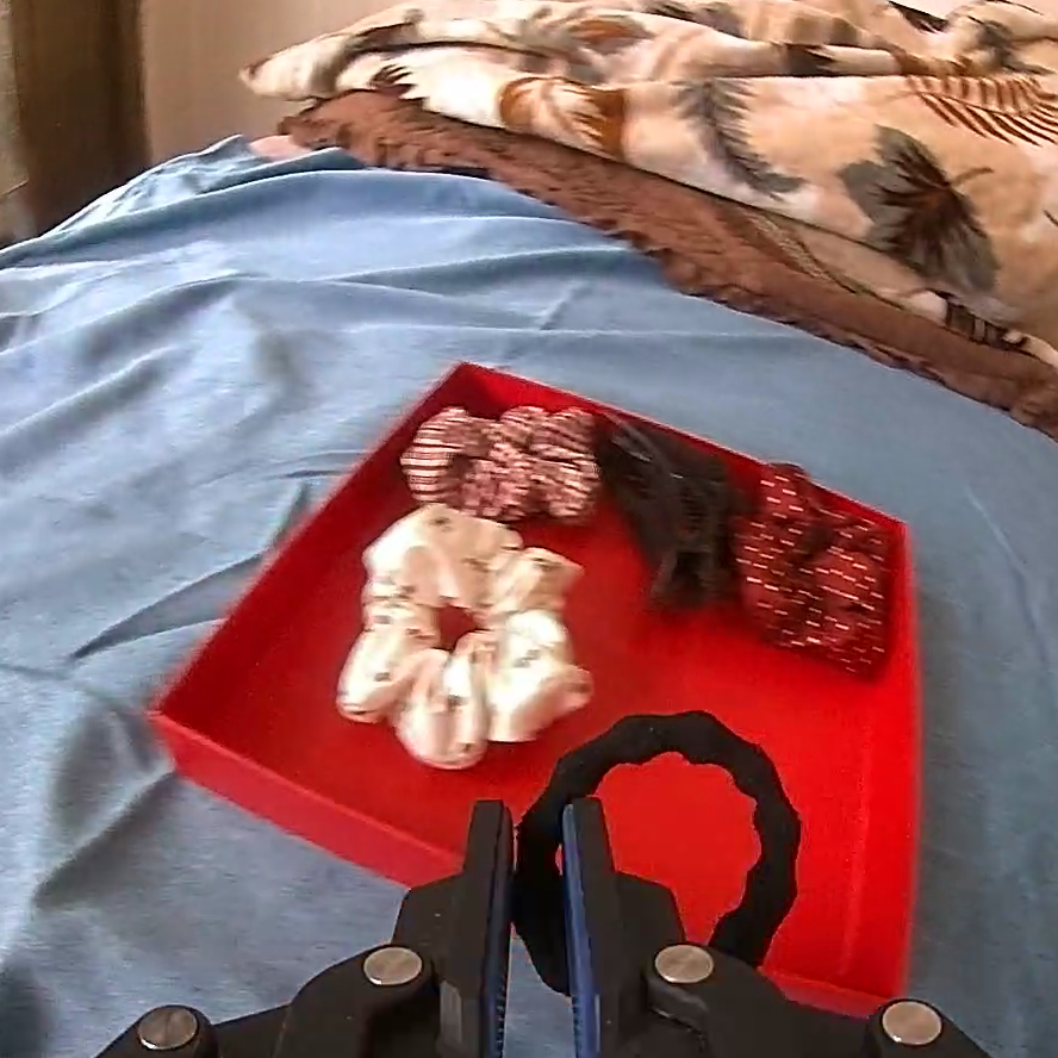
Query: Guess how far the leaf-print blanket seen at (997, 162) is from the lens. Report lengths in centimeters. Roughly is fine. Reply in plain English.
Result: The leaf-print blanket seen at (997, 162) is at a depth of 39 centimeters.
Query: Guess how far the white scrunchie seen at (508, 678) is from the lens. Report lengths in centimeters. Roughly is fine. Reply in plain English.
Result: The white scrunchie seen at (508, 678) is at a depth of 23 centimeters.
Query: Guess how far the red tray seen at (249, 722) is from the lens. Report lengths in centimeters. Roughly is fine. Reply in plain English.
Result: The red tray seen at (249, 722) is at a depth of 23 centimeters.
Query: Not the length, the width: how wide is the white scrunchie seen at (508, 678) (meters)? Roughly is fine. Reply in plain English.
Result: In reality, the white scrunchie seen at (508, 678) is 0.07 meters wide.
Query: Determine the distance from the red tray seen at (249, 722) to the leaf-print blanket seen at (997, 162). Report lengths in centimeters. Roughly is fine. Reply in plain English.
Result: The Euclidean distance from the red tray seen at (249, 722) to the leaf-print blanket seen at (997, 162) measures 62 centimeters.
